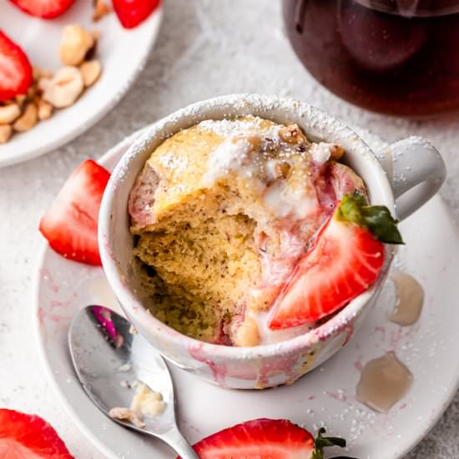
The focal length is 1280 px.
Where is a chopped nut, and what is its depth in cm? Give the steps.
Location: (74, 44)
Opposite edges: (68, 64), (81, 27)
Apparent size = sqrt((81 - 68)^2 + (64 - 27)^2) = 39 px
Actual size: about 1.6 cm
Distance = focal length * actual size / apparent size = 1280 * 1.6 / 39 = 52.5 cm
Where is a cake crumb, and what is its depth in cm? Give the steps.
Location: (147, 400)
Opposite edges: (133, 384), (159, 414)
Apparent size = sqrt((159 - 133)^2 + (414 - 384)^2) = 40 px
Actual size: about 1.3 cm
Distance = focal length * actual size / apparent size = 1280 * 1.3 / 40 = 41.6 cm
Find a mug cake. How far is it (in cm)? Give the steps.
Location: (234, 224)
Opposite edges: (179, 329), (284, 126)
Apparent size = sqrt((284 - 179)^2 + (329 - 126)^2) = 229 px
Actual size: about 7.0 cm
Distance = focal length * actual size / apparent size = 1280 * 7.0 / 229 = 39.1 cm
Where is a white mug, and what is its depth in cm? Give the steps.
Location: (311, 347)
Opposite edges: (136, 325), (414, 137)
Apparent size = sqrt((414 - 136)^2 + (325 - 137)^2) = 336 px
Actual size: about 10.2 cm
Distance = focal length * actual size / apparent size = 1280 * 10.2 / 336 = 38.9 cm
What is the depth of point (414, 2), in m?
0.44
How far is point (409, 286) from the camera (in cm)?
43.3
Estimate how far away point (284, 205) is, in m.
0.38
